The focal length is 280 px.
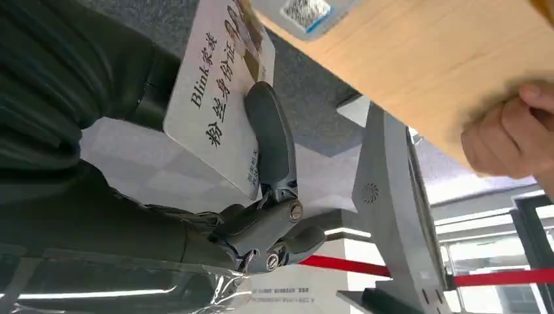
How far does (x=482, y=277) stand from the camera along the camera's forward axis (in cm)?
123.6
